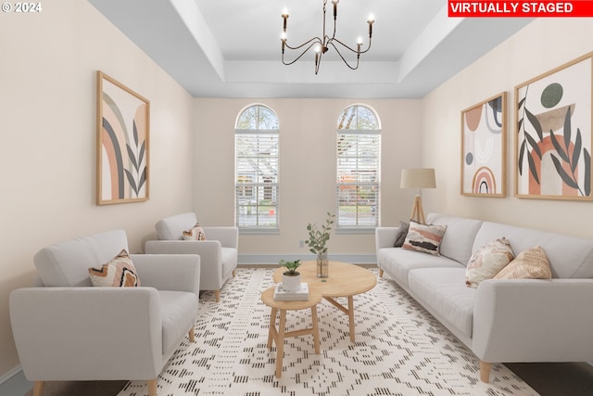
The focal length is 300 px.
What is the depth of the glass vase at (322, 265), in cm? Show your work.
Edges: (322, 252), (322, 278)
True size ≈ 25.5 cm
Apparent size = 278 − 252 = 26 px
Depth = focal length × true size / apparent size = 300 × 25.5 / 26 = 294.2 cm
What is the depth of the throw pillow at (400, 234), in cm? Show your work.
Edges: (406, 222), (396, 247)
True size ≈ 37.3 cm
Apparent size = √((406 − 396)² + (247 − 222)²) = 27 px
Depth = focal length × true size / apparent size = 300 × 37.3 / 27 = 414.4 cm
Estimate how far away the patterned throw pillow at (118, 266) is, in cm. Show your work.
Edges: (88, 269), (136, 269)
True size ≈ 33.1 cm
Apparent size = 136 − 88 = 48 px
Depth = focal length × true size / apparent size = 300 × 33.1 / 48 = 206.9 cm
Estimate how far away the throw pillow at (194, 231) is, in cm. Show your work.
Edges: (182, 234), (205, 234)
True size ≈ 28.5 cm
Apparent size = 205 − 182 = 23 px
Depth = focal length × true size / apparent size = 300 × 28.5 / 23 = 371.7 cm
